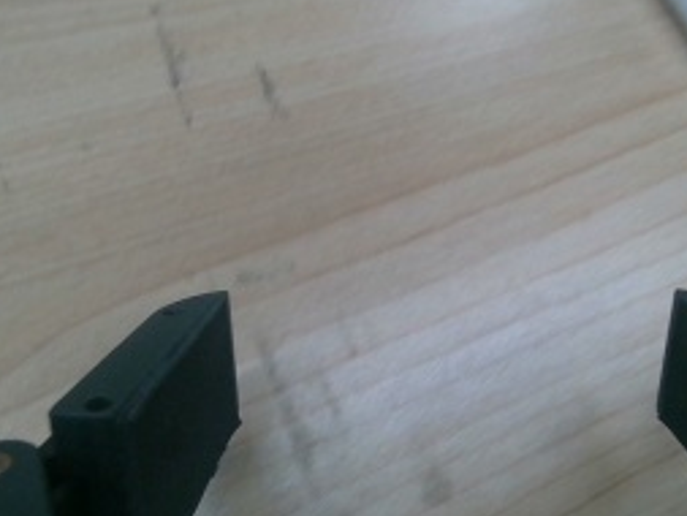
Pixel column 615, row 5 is 0 cm above the tabletop.
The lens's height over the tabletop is 12 cm.
